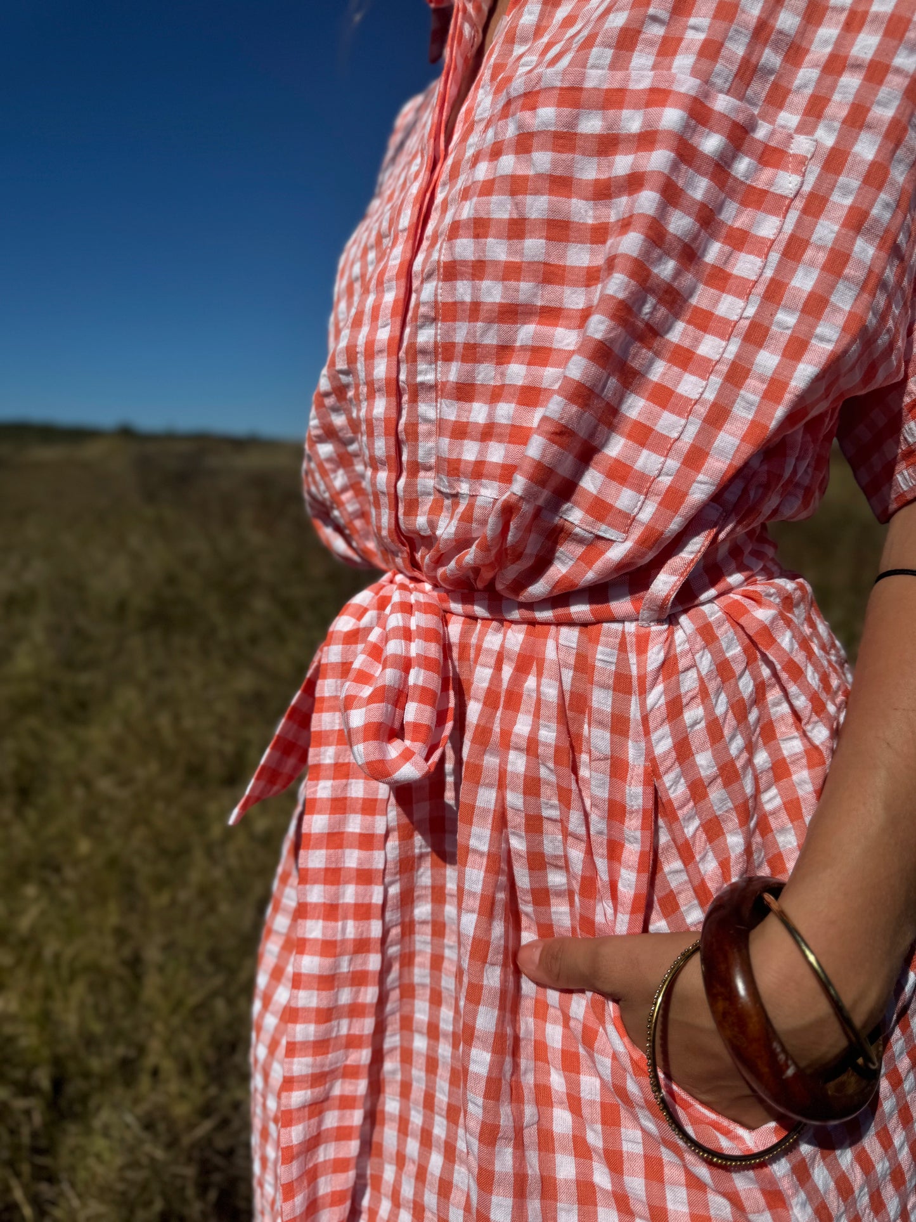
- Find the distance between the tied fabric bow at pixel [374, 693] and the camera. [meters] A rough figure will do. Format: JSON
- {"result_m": 0.50}
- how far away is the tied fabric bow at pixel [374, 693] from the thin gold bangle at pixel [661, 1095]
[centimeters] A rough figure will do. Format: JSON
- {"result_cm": 20}
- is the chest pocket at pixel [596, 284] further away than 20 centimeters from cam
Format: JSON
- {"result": true}
